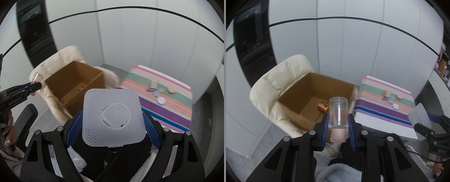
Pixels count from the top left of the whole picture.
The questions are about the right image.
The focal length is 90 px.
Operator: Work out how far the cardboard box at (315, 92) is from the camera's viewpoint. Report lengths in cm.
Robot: roughly 60.4 cm
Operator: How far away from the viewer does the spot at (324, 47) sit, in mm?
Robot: roughly 1177 mm
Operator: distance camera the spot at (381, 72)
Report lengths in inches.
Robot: roughly 41.5 in
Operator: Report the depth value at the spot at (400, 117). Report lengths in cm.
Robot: roughly 48.6 cm
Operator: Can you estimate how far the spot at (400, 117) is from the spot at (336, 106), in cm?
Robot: roughly 60.4 cm
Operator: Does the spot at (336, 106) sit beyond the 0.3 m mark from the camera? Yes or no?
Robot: no
